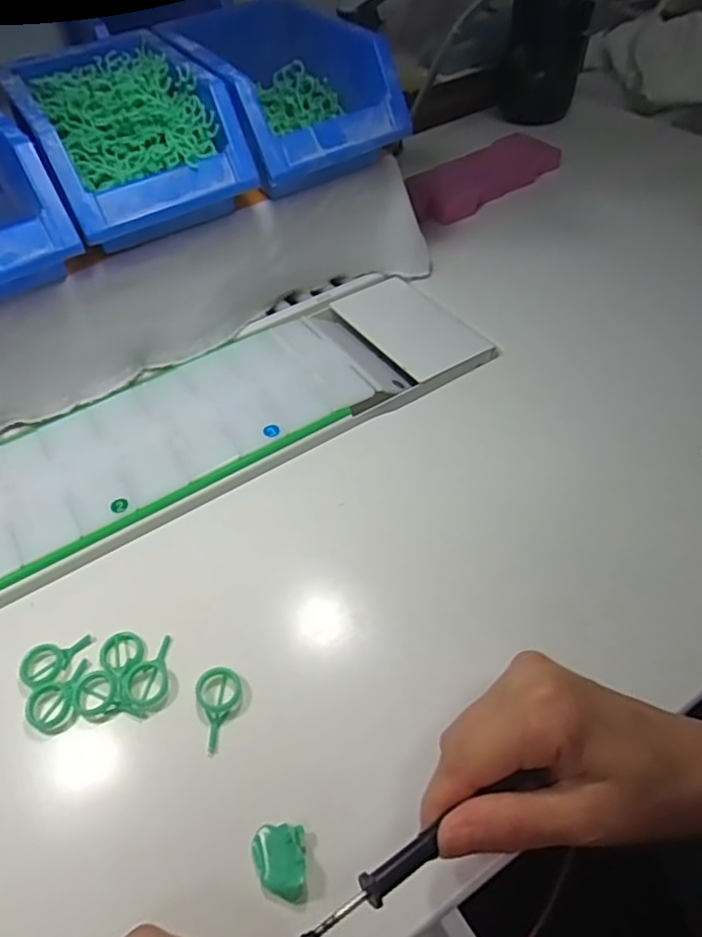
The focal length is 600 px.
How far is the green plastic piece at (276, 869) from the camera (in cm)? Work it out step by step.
Endpoints: (285, 823), (285, 902)
Physical size ≈ 3.5 cm
Size in pixels = 902 - 823 = 79 px
Distance from the camera = focal length * physical size / size in pixels = 600 * 3.5 / 79 = 26.6 cm
